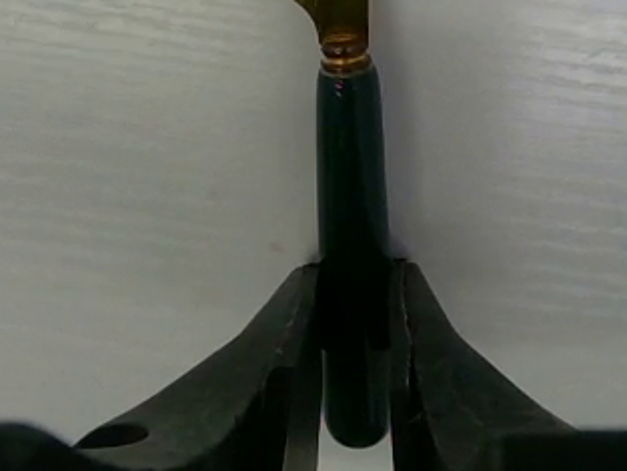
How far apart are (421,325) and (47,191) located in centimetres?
7.7

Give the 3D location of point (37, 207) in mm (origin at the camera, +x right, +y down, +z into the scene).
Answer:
(-51, -5, 151)

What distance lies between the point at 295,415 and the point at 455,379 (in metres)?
0.019

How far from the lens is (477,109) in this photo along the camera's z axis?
13.0 cm

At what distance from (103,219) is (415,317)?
67 mm

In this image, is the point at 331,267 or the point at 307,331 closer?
the point at 307,331

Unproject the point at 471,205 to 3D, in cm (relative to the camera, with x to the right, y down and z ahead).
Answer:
(2.8, -0.5, 14.0)

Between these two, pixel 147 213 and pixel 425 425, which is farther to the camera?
pixel 147 213

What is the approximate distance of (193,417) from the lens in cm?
8.2

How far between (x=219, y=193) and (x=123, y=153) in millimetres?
18

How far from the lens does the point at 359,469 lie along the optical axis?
0.181 m

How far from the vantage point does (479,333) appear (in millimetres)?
156

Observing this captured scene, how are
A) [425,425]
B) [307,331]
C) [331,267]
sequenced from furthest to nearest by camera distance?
[331,267]
[307,331]
[425,425]

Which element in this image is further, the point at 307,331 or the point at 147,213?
the point at 147,213

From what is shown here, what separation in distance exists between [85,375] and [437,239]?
8.1 cm

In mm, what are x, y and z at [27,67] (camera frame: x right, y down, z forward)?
(-48, -28, 135)

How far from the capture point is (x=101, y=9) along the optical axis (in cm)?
12.8

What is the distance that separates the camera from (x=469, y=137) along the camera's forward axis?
133 millimetres

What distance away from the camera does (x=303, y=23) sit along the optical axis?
0.125 metres

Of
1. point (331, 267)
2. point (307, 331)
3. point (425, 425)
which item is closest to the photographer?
point (425, 425)

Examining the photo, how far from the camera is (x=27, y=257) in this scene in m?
0.157

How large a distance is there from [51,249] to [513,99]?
3.57 inches

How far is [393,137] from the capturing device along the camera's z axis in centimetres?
13.4
